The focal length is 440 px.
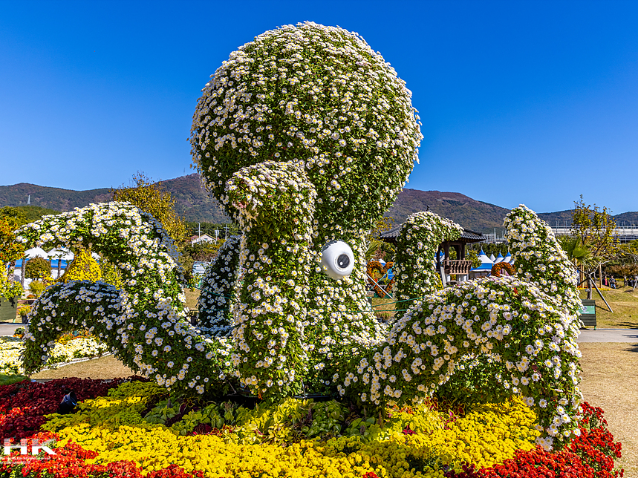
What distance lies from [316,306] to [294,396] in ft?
3.22

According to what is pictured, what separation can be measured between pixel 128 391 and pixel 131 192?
1700 centimetres

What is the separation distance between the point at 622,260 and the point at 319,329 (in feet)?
155

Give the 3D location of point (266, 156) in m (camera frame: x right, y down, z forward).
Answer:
(-0.57, -0.90, 4.78)

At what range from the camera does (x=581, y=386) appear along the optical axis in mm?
7910

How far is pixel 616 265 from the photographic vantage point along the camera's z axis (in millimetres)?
41740

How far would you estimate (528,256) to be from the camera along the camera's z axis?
502 cm

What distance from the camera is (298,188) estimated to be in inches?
166

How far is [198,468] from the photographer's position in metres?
3.76

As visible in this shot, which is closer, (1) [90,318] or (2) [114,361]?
(1) [90,318]

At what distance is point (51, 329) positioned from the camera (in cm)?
509

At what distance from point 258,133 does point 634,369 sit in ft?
31.6

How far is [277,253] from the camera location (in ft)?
13.8

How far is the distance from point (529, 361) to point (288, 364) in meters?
2.08

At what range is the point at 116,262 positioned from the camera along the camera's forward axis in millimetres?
4936

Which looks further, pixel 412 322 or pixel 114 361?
pixel 114 361

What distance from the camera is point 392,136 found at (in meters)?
5.08

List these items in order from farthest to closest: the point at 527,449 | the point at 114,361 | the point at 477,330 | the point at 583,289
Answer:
1. the point at 583,289
2. the point at 114,361
3. the point at 527,449
4. the point at 477,330

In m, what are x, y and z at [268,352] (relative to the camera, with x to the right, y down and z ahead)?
(-0.47, 1.05, 4.06)

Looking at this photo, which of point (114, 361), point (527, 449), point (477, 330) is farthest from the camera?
point (114, 361)

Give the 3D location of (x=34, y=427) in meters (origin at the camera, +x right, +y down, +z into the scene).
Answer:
(-3.14, 2.08, 4.86)

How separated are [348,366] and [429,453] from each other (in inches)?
43.5

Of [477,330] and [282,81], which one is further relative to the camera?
[282,81]
